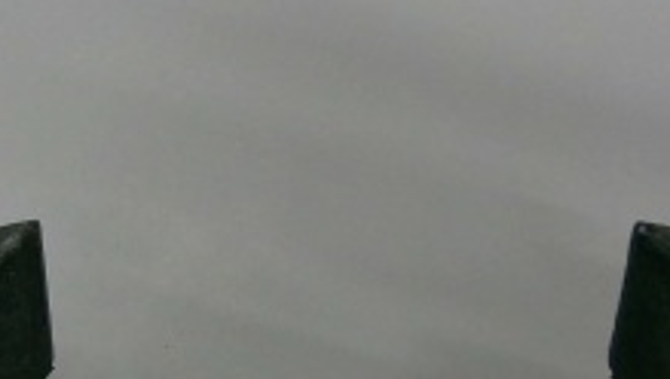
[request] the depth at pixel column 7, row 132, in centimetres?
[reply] 13.0
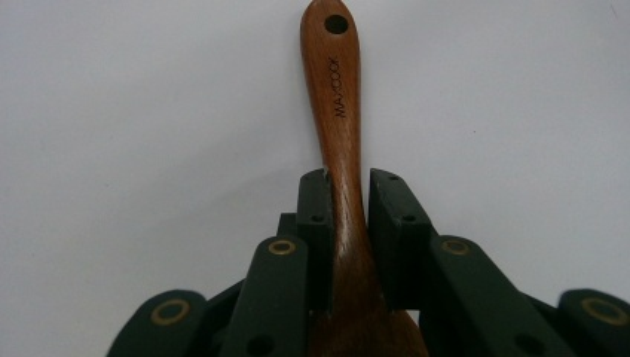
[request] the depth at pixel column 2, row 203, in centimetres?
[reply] 11.2
